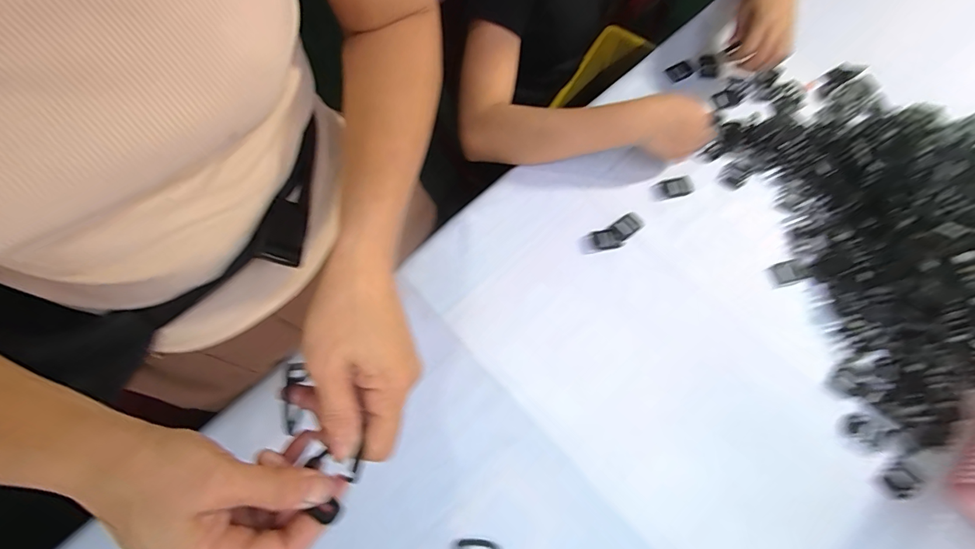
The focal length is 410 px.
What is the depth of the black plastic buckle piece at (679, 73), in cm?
59.0
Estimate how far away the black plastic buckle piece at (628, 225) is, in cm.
50.3
